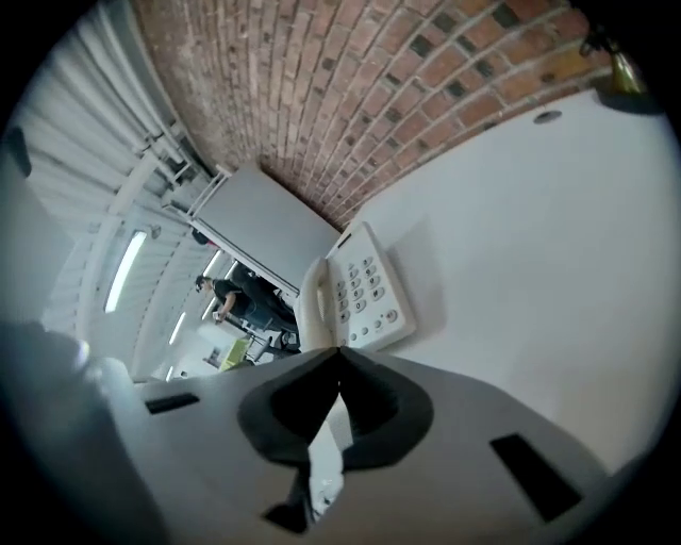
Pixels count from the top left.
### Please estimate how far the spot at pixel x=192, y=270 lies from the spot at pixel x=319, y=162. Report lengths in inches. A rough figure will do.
168 in

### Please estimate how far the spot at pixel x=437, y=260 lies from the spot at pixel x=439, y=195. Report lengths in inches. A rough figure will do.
6 in

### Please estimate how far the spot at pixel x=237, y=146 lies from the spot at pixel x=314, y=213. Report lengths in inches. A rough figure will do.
29 in

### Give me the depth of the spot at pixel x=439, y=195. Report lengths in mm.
258 mm

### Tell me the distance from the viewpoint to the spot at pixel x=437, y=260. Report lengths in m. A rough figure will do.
0.19 m

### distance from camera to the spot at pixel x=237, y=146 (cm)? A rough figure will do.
83 cm

